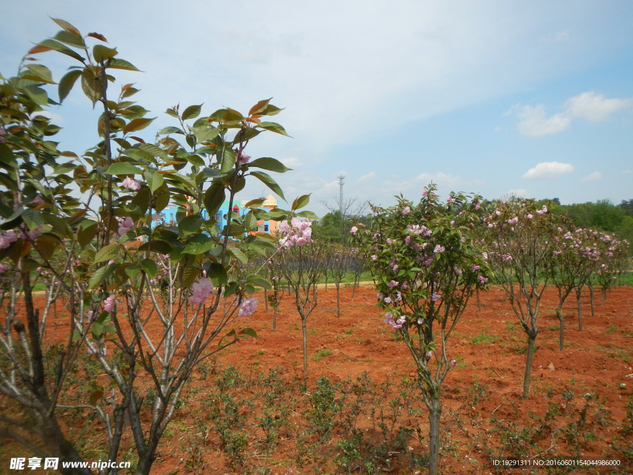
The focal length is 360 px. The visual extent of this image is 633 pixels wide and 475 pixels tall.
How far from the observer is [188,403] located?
530 cm

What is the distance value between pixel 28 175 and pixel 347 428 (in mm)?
4213

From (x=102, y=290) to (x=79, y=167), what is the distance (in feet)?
1.57

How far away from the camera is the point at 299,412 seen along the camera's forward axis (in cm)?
520

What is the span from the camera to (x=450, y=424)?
4691 millimetres

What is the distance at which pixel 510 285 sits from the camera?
532 centimetres

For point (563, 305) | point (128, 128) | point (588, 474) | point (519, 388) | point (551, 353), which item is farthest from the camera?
point (563, 305)

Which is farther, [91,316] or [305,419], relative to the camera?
[305,419]

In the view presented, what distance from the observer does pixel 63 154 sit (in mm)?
1275

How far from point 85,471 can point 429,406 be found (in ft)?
9.92

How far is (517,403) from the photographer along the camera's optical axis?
5289mm

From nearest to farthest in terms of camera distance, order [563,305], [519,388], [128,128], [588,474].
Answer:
[128,128], [588,474], [519,388], [563,305]

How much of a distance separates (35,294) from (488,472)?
19.2m

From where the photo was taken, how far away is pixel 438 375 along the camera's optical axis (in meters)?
3.60

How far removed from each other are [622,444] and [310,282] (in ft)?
19.5

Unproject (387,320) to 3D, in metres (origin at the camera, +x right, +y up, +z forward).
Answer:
(0.67, -0.79, 3.40)

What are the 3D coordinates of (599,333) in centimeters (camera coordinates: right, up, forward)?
(727, -247, 923)

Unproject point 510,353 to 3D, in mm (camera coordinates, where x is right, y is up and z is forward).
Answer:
(4309, -2569, 7973)

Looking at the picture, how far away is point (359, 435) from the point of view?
4113 mm

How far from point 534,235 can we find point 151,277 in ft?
17.8

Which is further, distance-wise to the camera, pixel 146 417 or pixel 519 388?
pixel 519 388

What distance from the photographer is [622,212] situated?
4562 centimetres

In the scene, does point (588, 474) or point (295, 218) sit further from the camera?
point (588, 474)
